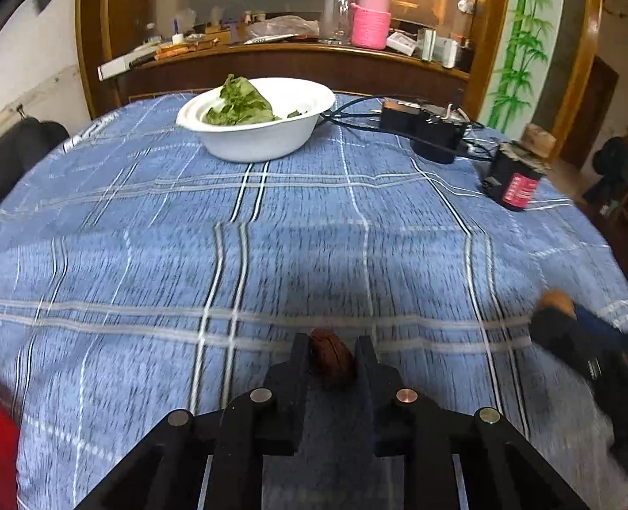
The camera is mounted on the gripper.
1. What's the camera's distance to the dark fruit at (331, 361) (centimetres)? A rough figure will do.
11 centimetres
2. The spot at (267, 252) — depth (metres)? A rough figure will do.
0.16 metres
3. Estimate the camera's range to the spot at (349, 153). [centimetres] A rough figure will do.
26 centimetres
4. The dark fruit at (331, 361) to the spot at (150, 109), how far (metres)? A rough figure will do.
0.49 metres
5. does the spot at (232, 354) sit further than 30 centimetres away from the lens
no
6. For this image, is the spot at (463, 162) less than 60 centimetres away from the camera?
yes
